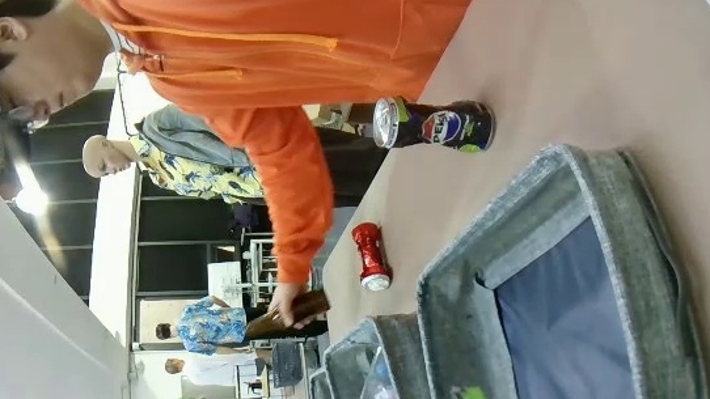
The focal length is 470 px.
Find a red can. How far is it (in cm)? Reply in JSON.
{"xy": [376, 277], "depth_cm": 83.6}
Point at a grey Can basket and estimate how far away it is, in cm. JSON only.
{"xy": [527, 204], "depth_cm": 37.3}
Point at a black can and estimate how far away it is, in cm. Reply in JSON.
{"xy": [460, 126], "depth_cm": 49.3}
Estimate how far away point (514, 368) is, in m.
0.470
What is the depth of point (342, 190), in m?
1.824
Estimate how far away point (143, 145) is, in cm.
165.9
